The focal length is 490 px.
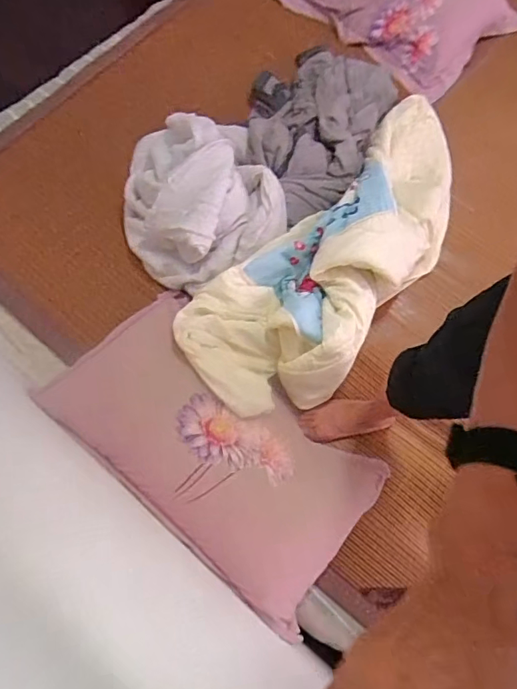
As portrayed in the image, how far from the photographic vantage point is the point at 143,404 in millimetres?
1066

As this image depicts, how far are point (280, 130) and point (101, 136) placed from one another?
686mm

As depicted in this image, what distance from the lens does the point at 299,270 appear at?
1203 millimetres

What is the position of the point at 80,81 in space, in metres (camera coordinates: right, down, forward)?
(-0.533, -0.786, 1.468)

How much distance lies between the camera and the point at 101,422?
1049 millimetres

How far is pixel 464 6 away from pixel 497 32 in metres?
0.17

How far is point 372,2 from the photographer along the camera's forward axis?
1.50 m

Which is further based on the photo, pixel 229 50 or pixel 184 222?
pixel 229 50

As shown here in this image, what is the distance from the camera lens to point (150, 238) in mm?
1232

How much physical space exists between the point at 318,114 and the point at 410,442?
2.884 feet

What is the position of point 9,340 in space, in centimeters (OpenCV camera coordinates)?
(-60.9, -0.9, 120.2)

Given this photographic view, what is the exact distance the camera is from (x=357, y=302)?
1094 mm

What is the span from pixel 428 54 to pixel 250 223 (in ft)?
2.65

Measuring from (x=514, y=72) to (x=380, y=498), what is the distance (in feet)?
4.55

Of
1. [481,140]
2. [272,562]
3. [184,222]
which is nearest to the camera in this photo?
[272,562]

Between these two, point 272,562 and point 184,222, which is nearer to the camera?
point 272,562

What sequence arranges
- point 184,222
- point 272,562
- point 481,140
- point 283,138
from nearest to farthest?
1. point 272,562
2. point 184,222
3. point 283,138
4. point 481,140

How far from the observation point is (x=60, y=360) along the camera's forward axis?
1190mm

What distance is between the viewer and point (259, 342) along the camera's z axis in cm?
117.5

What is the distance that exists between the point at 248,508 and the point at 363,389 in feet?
1.31

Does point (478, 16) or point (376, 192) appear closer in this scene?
point (376, 192)

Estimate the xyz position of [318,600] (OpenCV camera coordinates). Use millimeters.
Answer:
(127, 546, 1047)

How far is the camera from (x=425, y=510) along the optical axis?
1.13m
